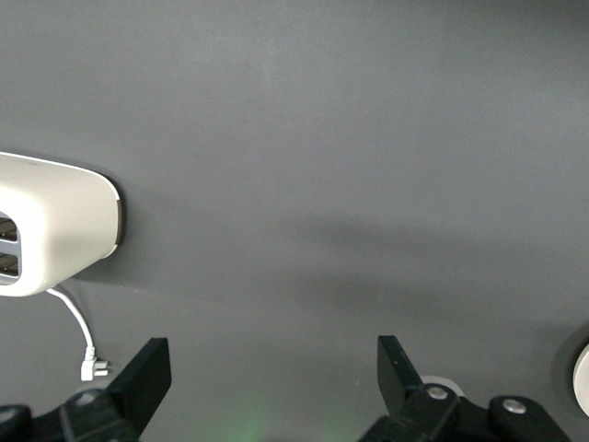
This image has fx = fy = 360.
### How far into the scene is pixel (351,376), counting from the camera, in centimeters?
58.3 cm.

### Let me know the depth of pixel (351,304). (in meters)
0.550 m.

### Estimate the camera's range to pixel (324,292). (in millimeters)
547 mm.

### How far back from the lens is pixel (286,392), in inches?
23.6 in.

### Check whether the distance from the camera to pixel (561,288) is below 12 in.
No.

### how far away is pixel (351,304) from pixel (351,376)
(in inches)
5.1 in.

